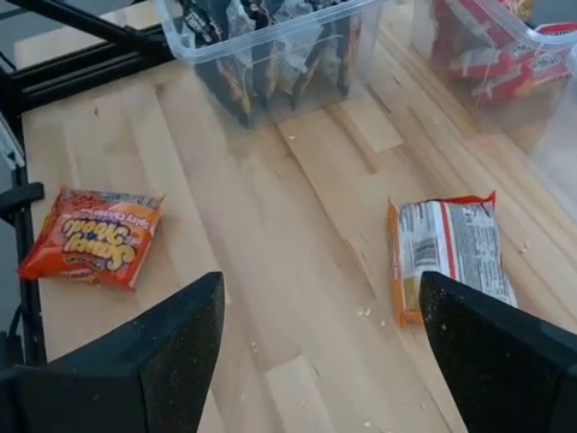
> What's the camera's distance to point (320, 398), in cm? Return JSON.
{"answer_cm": 36.0}
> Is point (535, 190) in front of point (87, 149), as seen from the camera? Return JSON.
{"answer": true}
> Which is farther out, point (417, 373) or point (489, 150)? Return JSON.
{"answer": "point (489, 150)"}
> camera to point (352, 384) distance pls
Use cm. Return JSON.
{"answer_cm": 36.5}
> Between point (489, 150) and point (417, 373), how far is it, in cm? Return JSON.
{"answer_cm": 29.2}
